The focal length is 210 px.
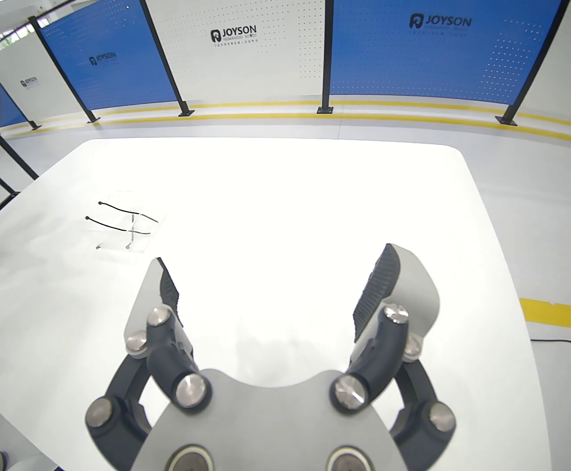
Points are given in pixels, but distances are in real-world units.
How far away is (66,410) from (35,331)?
5.09 inches

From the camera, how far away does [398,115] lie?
5.365 ft

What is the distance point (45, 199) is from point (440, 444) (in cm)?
71.0

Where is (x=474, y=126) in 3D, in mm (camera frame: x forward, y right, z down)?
(1596, 1600, -896)

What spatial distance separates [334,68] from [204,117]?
1193 millimetres

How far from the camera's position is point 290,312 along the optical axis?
23.8 centimetres

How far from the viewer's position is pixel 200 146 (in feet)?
1.655

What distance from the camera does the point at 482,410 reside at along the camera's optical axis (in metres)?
0.162

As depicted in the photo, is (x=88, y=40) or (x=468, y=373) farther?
(x=88, y=40)

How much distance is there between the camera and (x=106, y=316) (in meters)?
0.266

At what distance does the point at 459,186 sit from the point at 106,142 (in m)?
0.839

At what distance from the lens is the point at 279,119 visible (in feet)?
5.821

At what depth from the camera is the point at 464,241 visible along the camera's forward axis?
263 mm

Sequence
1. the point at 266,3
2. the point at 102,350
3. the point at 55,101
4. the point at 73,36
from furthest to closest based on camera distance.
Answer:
1. the point at 55,101
2. the point at 73,36
3. the point at 266,3
4. the point at 102,350

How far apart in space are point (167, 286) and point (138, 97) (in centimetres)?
274.1

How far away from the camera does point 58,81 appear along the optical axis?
6.918ft

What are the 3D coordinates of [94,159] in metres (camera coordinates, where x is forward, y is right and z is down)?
(0.542, -0.468, -0.202)

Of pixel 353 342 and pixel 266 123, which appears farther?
pixel 266 123

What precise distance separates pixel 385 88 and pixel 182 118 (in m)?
1.795

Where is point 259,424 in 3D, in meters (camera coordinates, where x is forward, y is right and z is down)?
(0.052, -0.004, 0.046)

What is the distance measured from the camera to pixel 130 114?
2.241 m

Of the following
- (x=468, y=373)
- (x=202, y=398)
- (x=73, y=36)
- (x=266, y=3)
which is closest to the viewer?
(x=202, y=398)
